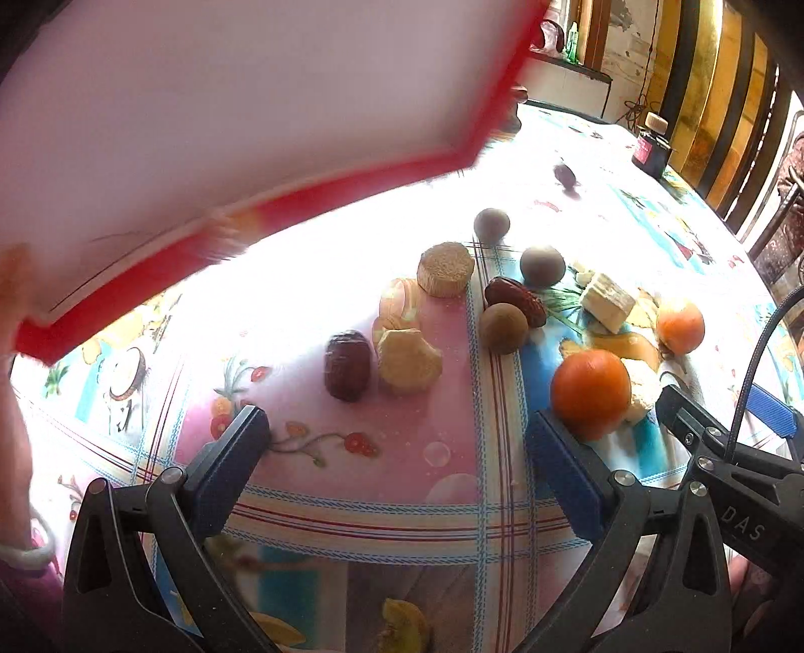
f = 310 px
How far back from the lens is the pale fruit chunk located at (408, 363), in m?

0.113 metres from the camera.

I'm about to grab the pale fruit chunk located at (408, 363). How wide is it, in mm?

24 millimetres, roughly.

